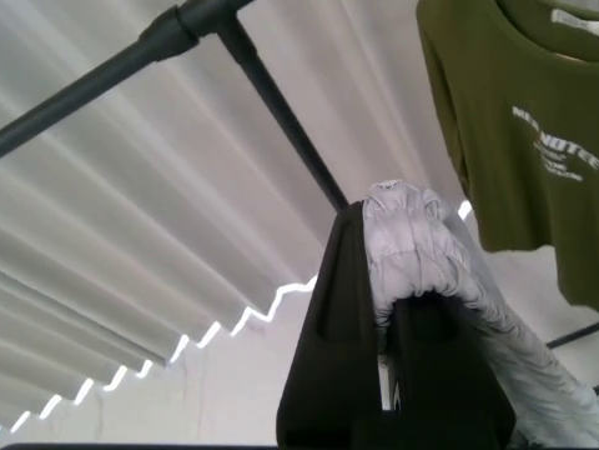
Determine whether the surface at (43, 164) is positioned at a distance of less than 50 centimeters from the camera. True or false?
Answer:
false
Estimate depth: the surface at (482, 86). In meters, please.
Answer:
0.538
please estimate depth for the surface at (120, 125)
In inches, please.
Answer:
42.9
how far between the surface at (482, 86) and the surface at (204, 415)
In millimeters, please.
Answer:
1434
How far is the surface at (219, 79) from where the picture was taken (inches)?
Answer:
41.4
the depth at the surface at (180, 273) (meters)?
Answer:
1.479
